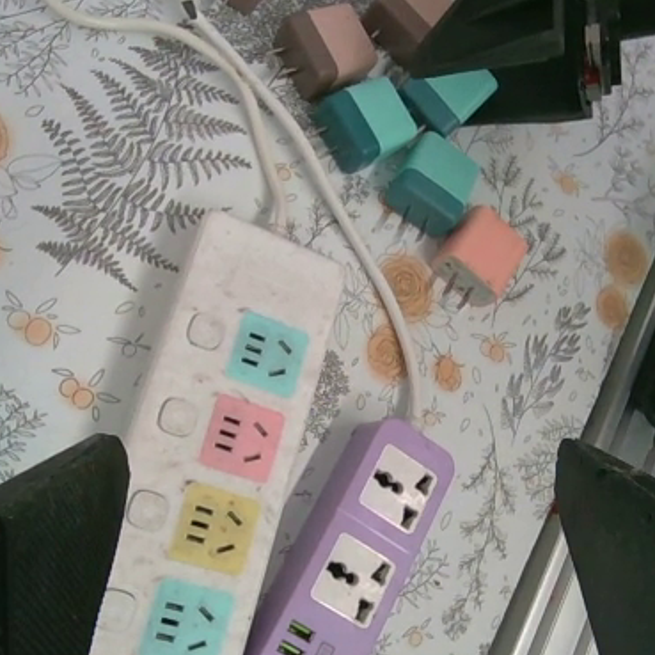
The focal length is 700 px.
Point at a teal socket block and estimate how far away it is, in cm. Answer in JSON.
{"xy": [364, 121], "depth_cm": 38.2}
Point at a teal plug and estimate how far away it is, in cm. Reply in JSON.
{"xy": [442, 103], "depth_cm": 39.8}
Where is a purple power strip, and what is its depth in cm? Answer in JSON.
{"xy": [352, 556], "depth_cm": 32.9}
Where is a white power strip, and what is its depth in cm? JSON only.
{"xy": [242, 343], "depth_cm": 32.7}
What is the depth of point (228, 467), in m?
0.313
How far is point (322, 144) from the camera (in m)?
0.401
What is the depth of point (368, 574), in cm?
33.1
